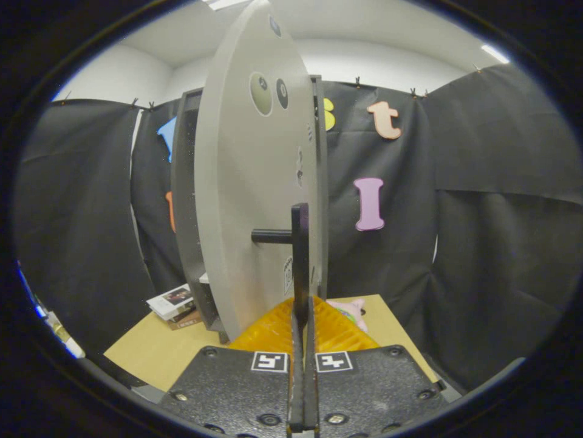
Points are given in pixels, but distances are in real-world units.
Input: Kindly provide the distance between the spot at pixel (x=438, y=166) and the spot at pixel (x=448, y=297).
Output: Measured point to point, the spot at pixel (x=438, y=166) and the spot at pixel (x=448, y=297) are 0.840 m apart.
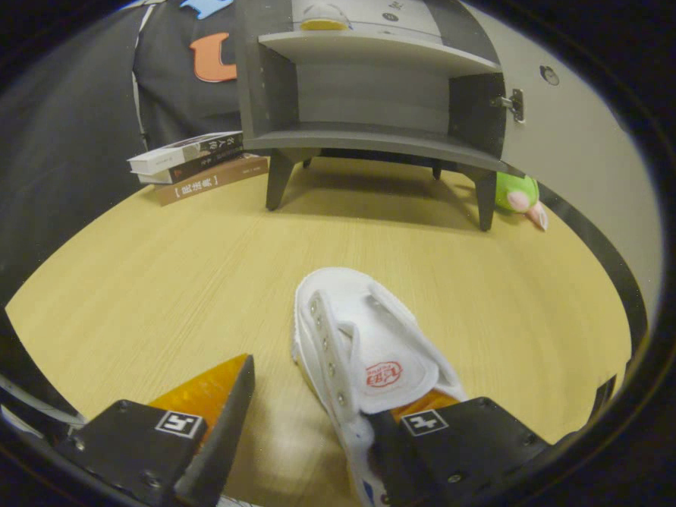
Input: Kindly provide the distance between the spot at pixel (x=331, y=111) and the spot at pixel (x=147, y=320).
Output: Measured point to point, the spot at pixel (x=331, y=111) and the spot at pixel (x=147, y=320) are 0.580 m apart.
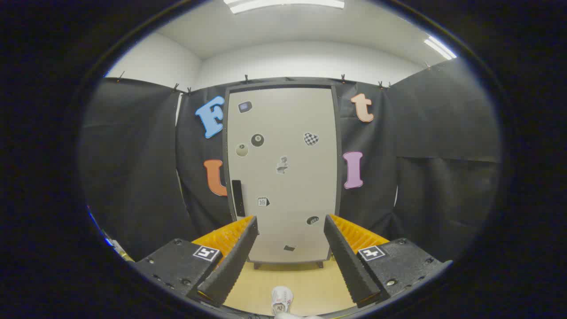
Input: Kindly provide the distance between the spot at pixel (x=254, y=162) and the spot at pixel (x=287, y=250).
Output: Measured point to point, the spot at pixel (x=254, y=162) and the spot at pixel (x=287, y=250) are 0.421 m apart.
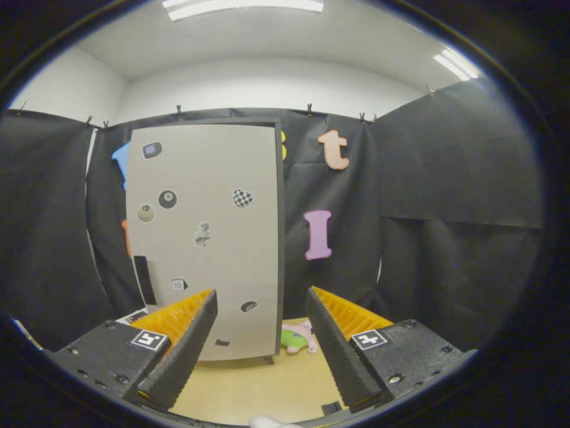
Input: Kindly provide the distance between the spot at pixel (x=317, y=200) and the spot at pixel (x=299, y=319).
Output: Measured point to point, the spot at pixel (x=317, y=200) and the spot at pixel (x=299, y=319) are 0.774 m apart.
